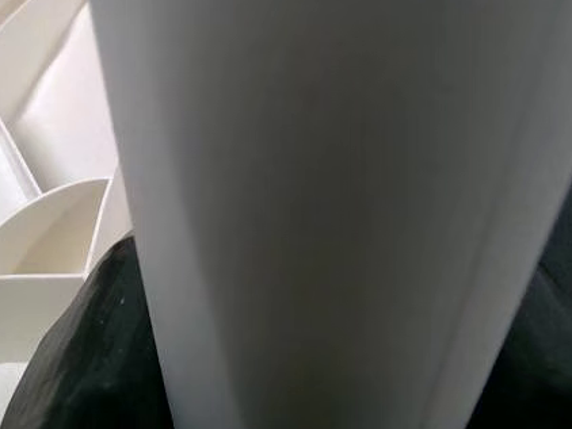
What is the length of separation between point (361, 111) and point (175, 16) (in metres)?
0.02

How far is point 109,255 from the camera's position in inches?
2.80

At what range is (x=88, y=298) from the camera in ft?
0.21

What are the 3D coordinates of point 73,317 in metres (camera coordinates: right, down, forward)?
(-0.024, 0.012, 0.062)

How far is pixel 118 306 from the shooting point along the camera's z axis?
6.2 centimetres

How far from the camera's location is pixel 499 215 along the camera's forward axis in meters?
0.06

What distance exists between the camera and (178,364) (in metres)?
0.06

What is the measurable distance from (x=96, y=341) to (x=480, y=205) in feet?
0.14

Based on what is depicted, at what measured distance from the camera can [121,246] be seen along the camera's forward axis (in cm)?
7.1

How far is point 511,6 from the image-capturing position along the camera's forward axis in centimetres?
4.6

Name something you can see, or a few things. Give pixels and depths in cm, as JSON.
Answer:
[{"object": "leg", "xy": [353, 163], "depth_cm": 5.2}]

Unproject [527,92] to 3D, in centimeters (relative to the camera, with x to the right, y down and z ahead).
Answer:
(2.2, -1.1, 5.1)

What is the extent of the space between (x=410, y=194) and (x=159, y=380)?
3.3 cm

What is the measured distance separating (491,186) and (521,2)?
0.02 meters

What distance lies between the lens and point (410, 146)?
0.168 ft
